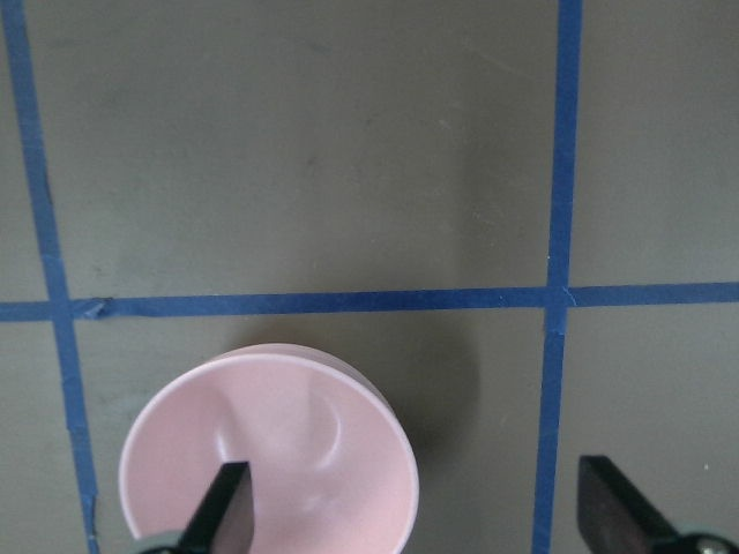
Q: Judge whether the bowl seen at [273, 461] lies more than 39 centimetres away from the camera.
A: no
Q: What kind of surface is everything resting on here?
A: It is a plain grey-brown surface marked off with straight lines of tape.
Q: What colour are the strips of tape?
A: Blue
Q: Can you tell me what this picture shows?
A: A smooth pink bowl sits on a grey-brown surface divided by blue tape lines, with dark gripper fingers poking in at the bottom edge.
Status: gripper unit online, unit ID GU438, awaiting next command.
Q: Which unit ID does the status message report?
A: GU438
